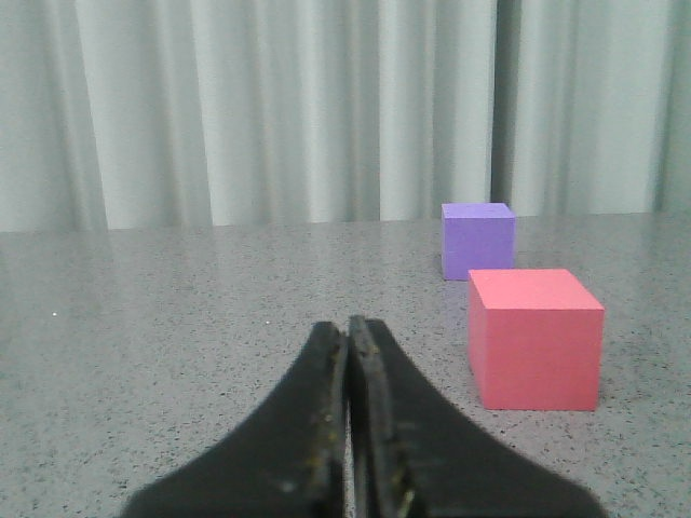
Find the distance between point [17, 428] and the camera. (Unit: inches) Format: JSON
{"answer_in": 11.6}
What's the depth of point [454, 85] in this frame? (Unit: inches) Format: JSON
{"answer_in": 26.9}
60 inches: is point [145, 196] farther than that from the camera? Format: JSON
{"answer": false}
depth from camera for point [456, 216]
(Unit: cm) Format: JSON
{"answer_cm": 47.6}
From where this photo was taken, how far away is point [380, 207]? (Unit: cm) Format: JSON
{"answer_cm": 72.3}
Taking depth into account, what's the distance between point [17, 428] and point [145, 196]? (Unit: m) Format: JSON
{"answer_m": 0.467}
